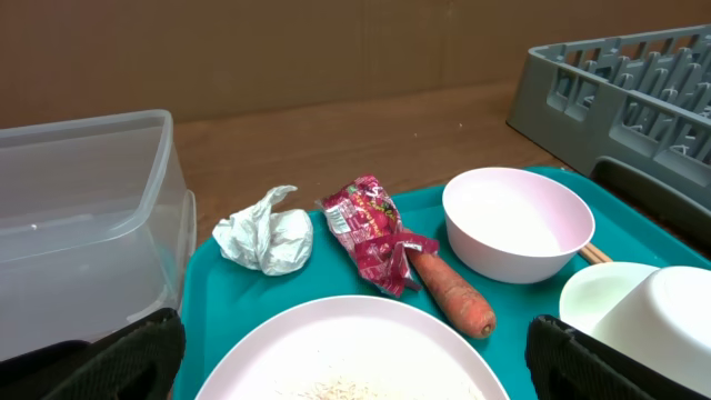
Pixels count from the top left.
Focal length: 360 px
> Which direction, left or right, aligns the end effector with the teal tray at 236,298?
Left
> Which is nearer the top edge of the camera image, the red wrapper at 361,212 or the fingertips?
The red wrapper at 361,212
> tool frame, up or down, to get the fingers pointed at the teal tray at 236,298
Down
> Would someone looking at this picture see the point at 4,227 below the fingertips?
No
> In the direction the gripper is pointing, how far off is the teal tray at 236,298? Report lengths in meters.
0.157 meters
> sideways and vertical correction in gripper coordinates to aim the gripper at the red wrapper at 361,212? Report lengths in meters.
Right: 0.005 meters / down: 0.084 meters
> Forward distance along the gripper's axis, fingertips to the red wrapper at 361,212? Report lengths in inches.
8.8 inches
